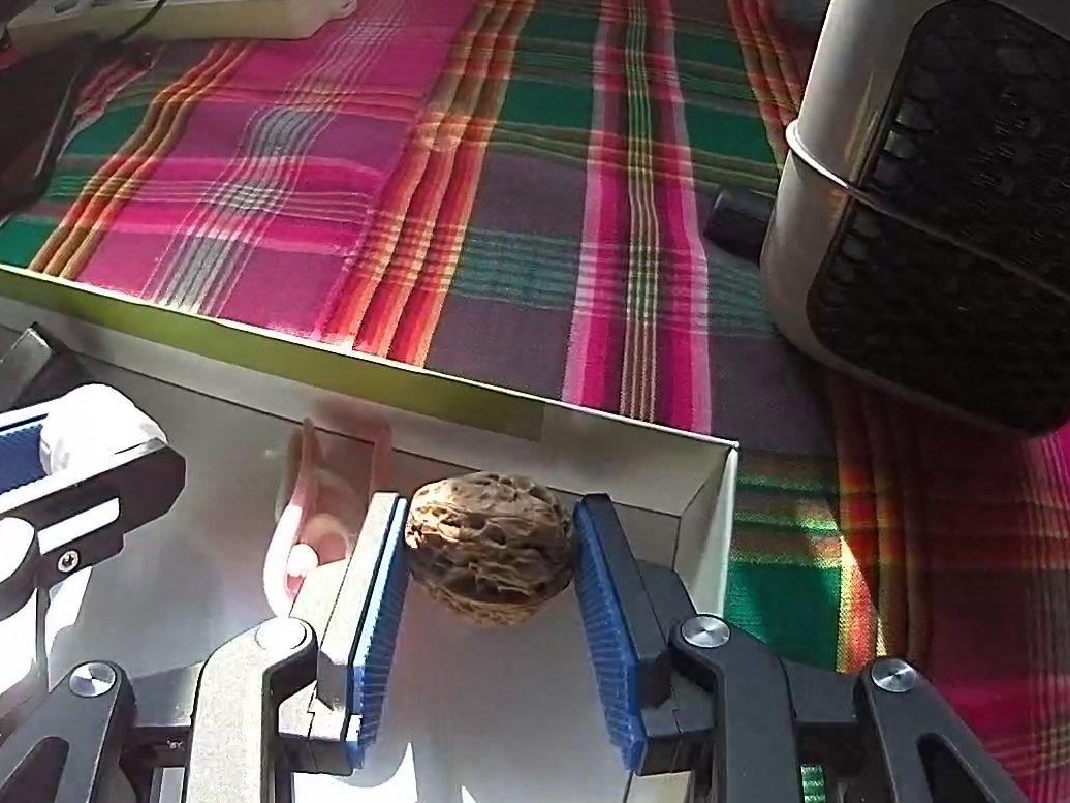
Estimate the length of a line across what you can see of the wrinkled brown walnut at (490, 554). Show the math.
True size ~ 2.8 cm
Edges: (490, 472), (490, 623)
Apparent size = 623 - 472 = 151 px
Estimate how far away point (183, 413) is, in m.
0.155
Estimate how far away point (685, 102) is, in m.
0.251
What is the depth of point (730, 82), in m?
0.265
